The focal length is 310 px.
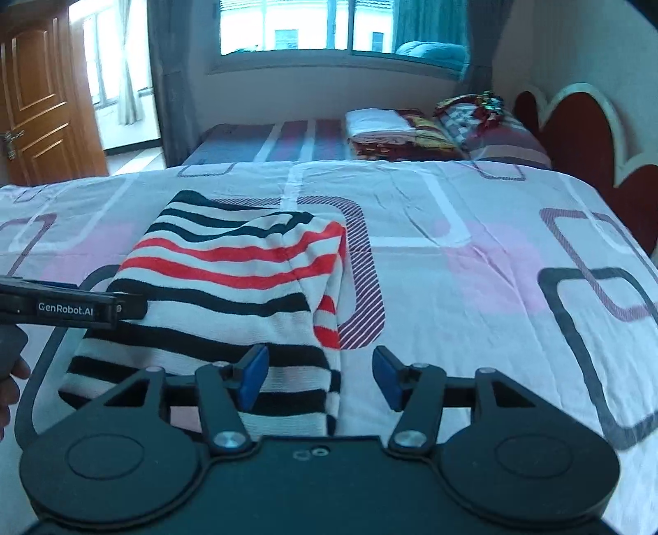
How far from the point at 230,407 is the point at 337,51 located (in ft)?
6.604

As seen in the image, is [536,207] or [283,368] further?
[536,207]

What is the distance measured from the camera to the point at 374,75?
1580 millimetres

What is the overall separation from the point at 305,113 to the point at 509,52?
1.483 m

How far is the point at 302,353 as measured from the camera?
0.213 meters

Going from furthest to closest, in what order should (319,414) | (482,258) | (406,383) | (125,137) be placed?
(125,137), (482,258), (319,414), (406,383)

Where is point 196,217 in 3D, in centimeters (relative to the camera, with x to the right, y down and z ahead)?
(-15.6, -7.7, 34.9)

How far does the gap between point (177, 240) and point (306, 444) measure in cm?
29.7

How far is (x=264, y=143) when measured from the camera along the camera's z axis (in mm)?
1449

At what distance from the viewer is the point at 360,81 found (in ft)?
5.253

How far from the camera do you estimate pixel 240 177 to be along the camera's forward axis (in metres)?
0.481

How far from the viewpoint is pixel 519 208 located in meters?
0.426

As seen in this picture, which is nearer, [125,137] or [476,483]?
[476,483]

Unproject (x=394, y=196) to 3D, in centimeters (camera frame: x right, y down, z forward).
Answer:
(10.5, -12.5, 43.9)

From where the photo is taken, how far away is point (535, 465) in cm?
4.2

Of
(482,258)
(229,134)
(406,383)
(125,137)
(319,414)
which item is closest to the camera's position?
(406,383)

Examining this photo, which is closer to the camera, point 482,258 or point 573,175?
point 482,258

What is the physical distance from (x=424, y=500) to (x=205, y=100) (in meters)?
2.071

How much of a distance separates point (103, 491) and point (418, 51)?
8.378 feet

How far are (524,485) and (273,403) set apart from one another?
0.174 m

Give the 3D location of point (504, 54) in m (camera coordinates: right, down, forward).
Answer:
(1.201, -1.496, 1.356)

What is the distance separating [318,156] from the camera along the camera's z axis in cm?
132.2

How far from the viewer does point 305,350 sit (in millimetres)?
214
